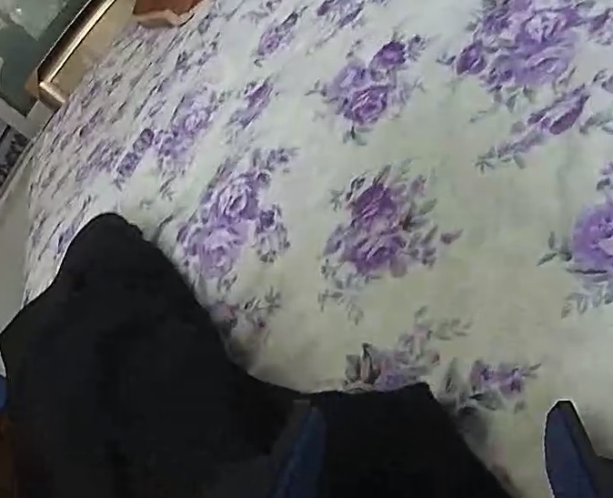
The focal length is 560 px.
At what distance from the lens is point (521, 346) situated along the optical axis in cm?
13.5

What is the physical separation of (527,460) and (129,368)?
15.7 centimetres

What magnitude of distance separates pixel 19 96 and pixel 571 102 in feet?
6.25

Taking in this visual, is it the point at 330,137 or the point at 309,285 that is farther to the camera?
the point at 330,137

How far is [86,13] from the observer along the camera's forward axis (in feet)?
4.96

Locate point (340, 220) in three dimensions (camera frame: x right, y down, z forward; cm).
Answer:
(1.3, -1.1, 21.9)

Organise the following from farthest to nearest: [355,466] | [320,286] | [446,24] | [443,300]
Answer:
[446,24], [320,286], [443,300], [355,466]

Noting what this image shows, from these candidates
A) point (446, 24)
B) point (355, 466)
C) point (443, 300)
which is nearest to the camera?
point (355, 466)

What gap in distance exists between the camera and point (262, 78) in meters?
0.35

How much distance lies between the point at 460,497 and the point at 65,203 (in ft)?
1.82

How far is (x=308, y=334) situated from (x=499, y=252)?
0.249 feet

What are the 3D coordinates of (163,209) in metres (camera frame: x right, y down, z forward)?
(-0.090, -0.024, 0.341)

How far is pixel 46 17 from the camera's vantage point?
5.280 feet

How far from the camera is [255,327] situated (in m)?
0.22

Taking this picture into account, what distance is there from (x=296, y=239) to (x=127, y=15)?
1.58 metres

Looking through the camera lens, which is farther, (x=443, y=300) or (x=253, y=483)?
(x=443, y=300)

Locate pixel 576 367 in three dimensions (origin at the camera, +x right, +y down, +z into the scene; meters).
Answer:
(0.063, 0.028, 0.120)

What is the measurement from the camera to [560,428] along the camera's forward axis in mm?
96

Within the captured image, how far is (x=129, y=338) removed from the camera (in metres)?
0.23

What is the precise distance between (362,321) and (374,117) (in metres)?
0.10

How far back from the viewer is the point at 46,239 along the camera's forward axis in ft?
1.78

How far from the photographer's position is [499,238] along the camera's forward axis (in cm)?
15.9
